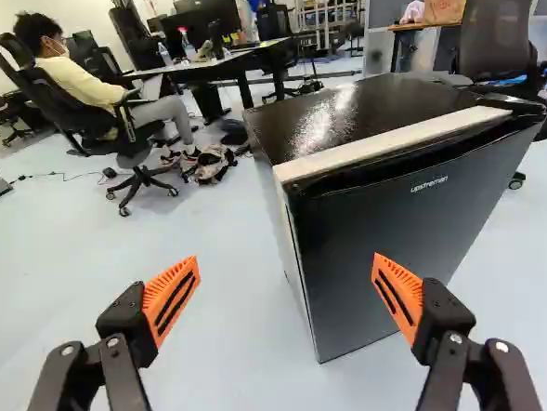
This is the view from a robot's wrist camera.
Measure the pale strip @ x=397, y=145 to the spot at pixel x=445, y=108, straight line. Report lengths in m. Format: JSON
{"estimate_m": 0.179}
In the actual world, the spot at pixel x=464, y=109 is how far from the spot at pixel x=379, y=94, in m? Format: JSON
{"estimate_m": 0.186}
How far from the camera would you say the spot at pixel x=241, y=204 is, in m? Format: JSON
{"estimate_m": 1.633}
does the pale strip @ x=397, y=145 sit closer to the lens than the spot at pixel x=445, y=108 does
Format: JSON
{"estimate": true}
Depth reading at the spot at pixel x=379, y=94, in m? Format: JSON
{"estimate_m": 0.518}
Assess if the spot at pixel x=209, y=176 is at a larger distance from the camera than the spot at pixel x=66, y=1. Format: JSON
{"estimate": false}
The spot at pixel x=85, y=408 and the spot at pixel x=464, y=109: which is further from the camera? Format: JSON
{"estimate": "spot at pixel x=464, y=109"}
